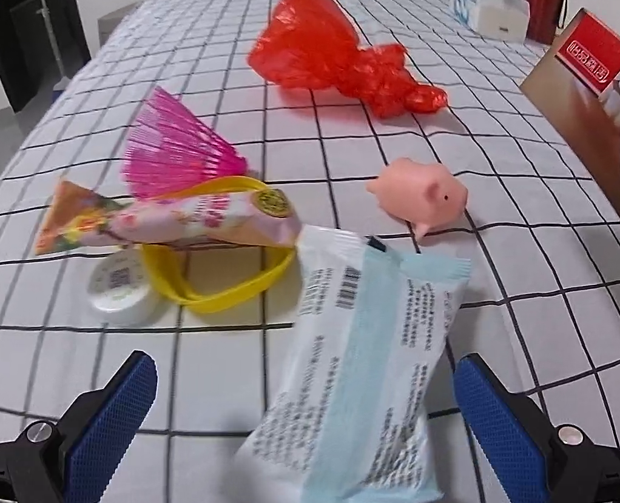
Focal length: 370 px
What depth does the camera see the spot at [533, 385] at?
136 millimeters

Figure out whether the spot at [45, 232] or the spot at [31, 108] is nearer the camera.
the spot at [45, 232]

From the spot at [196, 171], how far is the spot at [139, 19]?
601 millimeters

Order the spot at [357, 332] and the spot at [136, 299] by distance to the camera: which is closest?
the spot at [357, 332]

